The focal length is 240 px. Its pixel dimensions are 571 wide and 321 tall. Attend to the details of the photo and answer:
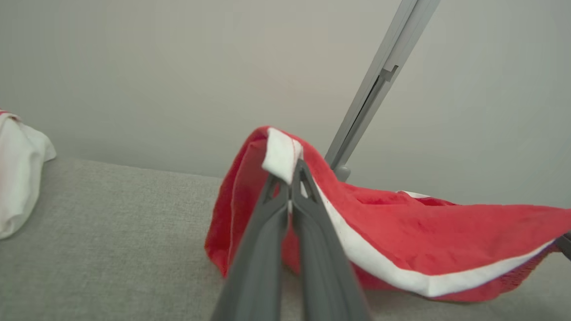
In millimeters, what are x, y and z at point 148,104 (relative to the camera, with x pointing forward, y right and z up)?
(460, -259, 105)

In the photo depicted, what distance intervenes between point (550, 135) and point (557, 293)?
0.554 m

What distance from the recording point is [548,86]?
511 mm

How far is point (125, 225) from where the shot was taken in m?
0.196

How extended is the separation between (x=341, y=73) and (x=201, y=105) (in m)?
0.279

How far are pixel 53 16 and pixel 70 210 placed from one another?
1.226ft

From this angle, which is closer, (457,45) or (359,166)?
(457,45)

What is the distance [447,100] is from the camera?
51.8 centimetres

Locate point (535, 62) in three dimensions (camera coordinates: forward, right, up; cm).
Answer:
(47.7, 54.9, 21.4)

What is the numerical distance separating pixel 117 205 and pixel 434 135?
631 millimetres

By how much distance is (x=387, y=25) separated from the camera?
1.378 ft

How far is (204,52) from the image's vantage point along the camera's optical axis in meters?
0.418

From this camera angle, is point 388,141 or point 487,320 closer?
point 487,320

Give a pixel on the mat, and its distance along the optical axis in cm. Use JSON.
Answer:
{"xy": [103, 257], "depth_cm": 17.1}

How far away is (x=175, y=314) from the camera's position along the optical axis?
15.4 cm

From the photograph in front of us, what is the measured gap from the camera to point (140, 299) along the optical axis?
0.512 ft

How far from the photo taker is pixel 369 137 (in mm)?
563

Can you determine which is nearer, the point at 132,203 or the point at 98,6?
the point at 132,203
